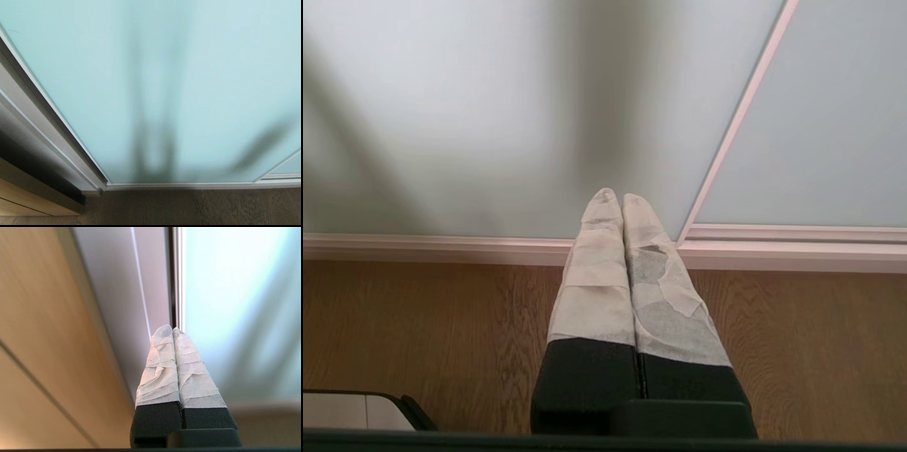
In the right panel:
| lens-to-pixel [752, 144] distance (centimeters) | 54 |
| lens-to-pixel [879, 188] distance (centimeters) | 65 |
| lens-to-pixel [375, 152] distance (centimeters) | 55 |
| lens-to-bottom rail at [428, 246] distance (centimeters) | 77 |
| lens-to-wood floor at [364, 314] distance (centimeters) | 75 |
